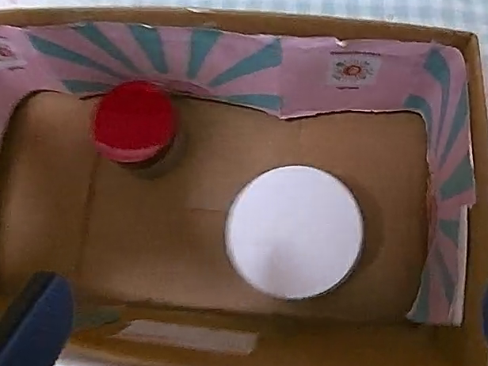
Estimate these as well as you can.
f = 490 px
Ranking the objects by how close they appear to the image's bottom edge, closest first, does the white-lidded jar at pixel x=295, y=232 rank above the red-lidded jar at pixel x=134, y=120?
Answer:
yes
If you index the photo as a matrix with rows counted from the top, does the red-lidded jar at pixel x=134, y=120 sit in a later row than the white-lidded jar at pixel x=295, y=232?
Answer:
no
If the photo were cut along a vertical line running between the white-lidded jar at pixel x=295, y=232 and the red-lidded jar at pixel x=134, y=120, which piece would hold the red-lidded jar at pixel x=134, y=120, the right or left one?
Answer:
left
Suppose a straight sweep across the picture passes the red-lidded jar at pixel x=134, y=120 and then the white-lidded jar at pixel x=295, y=232. Does it end on the right or left side?
Answer:
right
